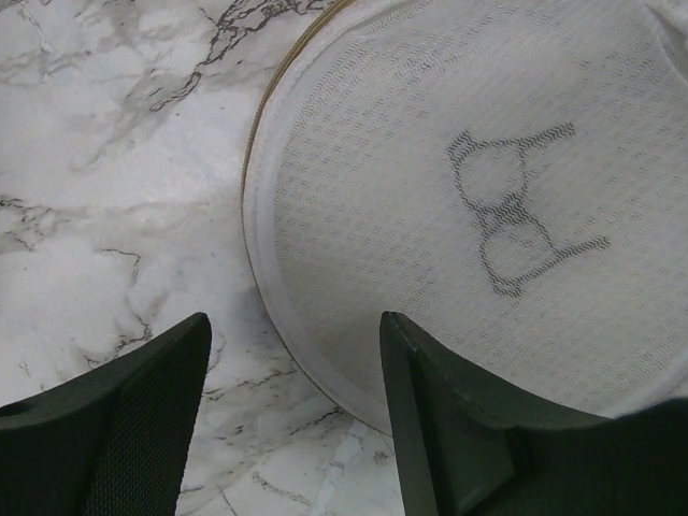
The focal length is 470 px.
Q1. Give an estimate of the distance between the surface at (446, 357) and the surface at (100, 289). (in m)
A1. 0.13 metres

Q2. Depth of the surface at (43, 234) from the viewer? (in m)
A2. 0.16 metres

Q3. please estimate depth for the surface at (446, 357)
(in m)
A3. 0.10 metres

Q4. Which of the surface at (266, 375) and the surface at (426, 366) is the camera farther from?
A4. the surface at (266, 375)

Q5. How far off is the surface at (535, 460) from whoever took this picture? (in m)
A5. 0.05 metres

